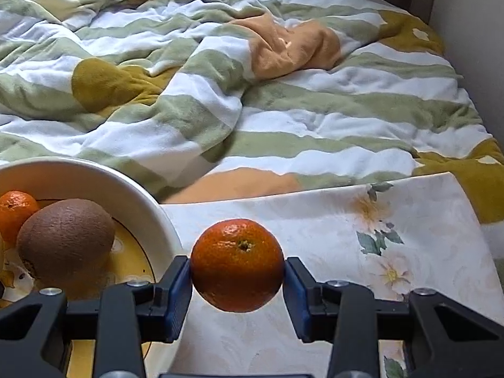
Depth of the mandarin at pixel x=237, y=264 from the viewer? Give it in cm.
Around 12.5 centimeters
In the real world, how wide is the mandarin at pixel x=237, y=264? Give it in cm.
Around 3.1 centimeters
